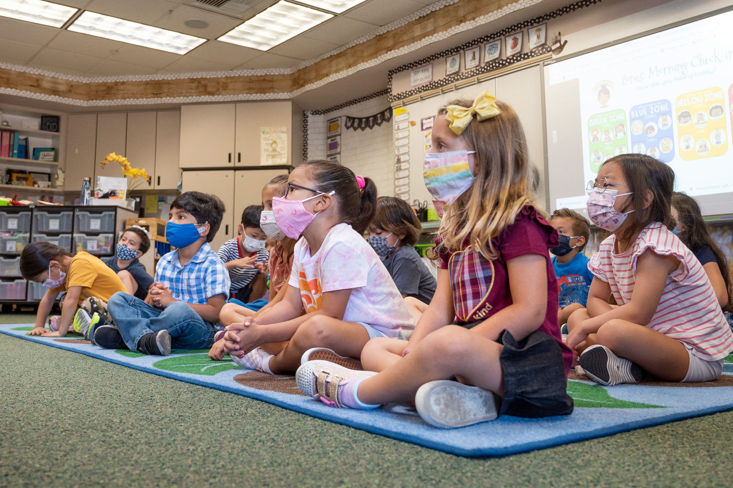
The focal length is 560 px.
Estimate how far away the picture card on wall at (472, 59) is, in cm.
478.5
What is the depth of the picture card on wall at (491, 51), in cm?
460.5
